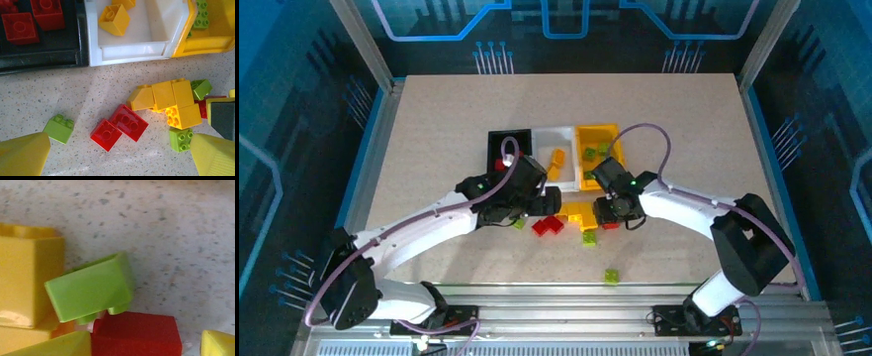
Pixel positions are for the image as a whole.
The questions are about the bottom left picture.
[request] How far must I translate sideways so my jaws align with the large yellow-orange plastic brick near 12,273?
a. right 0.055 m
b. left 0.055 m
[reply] b
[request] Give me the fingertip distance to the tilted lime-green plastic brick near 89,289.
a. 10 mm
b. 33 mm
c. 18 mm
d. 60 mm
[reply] b
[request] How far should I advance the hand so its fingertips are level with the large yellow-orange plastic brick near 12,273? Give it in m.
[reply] 0.008 m
